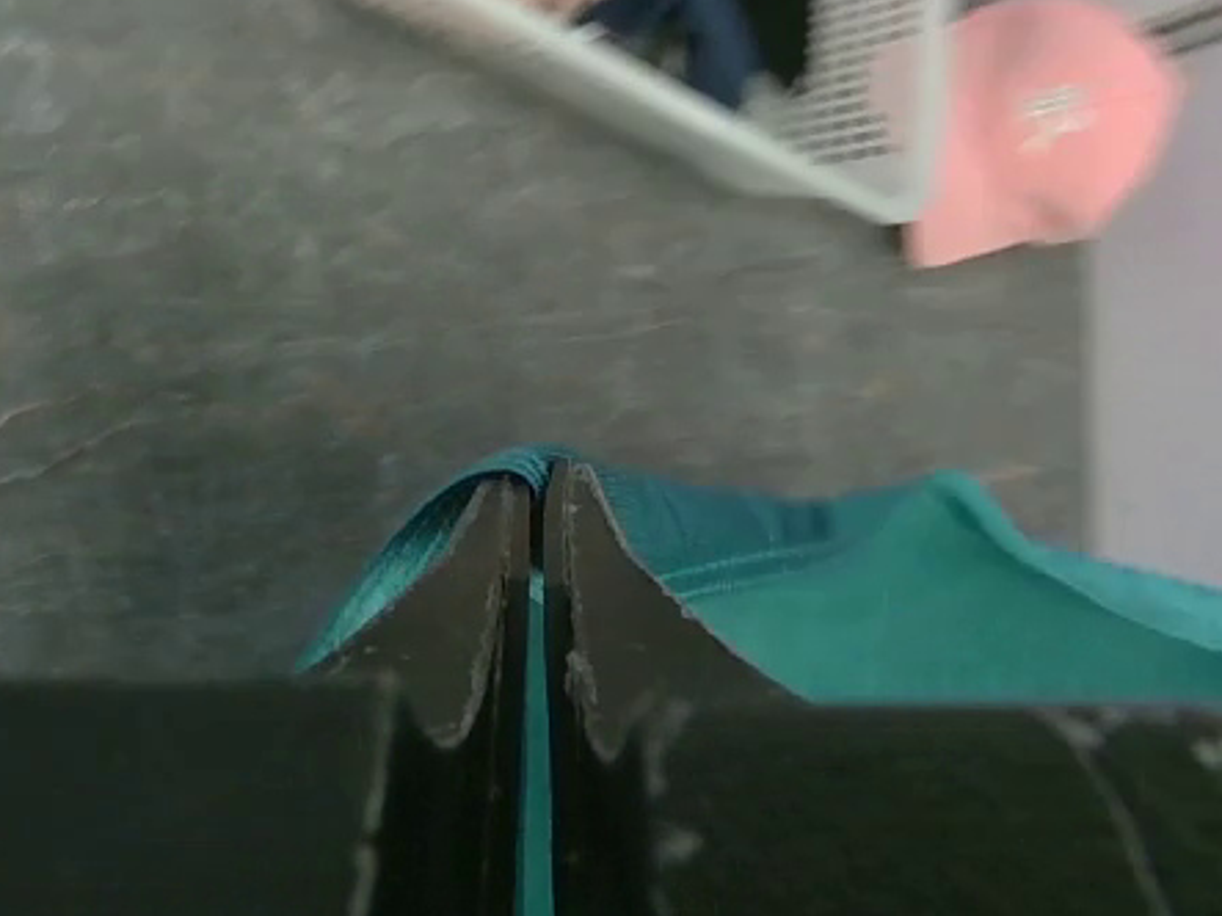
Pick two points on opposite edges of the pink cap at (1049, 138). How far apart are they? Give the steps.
Real span ≈ 16.4 cm
Opposite edges: (1026, 241), (1081, 2)
Apparent span = √((1081 - 1026)² + (241 - 2)²) = 245 px
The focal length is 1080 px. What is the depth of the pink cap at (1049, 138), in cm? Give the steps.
Depth = focal length × real span / apparent span = 1080 × 16.4 / 245 = 72.3 cm
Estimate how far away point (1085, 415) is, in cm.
84.7
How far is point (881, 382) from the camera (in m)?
0.70
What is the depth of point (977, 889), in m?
0.03
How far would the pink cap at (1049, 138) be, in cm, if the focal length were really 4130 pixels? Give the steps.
Depth = focal length × real span / apparent span = 4130 × 16.4 / 245 = 276.5 cm
